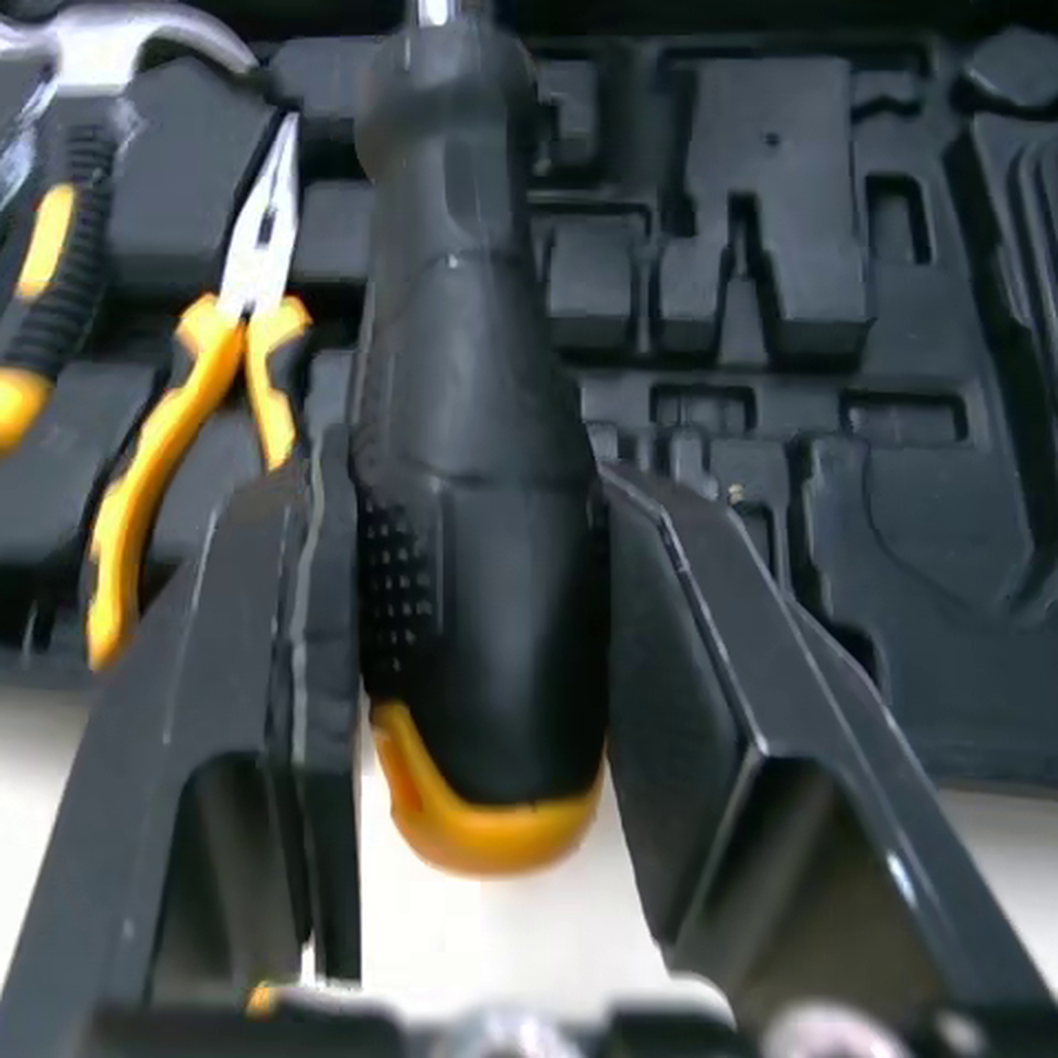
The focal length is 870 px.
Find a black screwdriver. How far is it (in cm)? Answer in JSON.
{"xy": [468, 483], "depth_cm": 7.6}
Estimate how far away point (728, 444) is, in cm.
17.2
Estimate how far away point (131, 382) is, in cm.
18.7
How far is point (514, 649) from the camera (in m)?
0.07
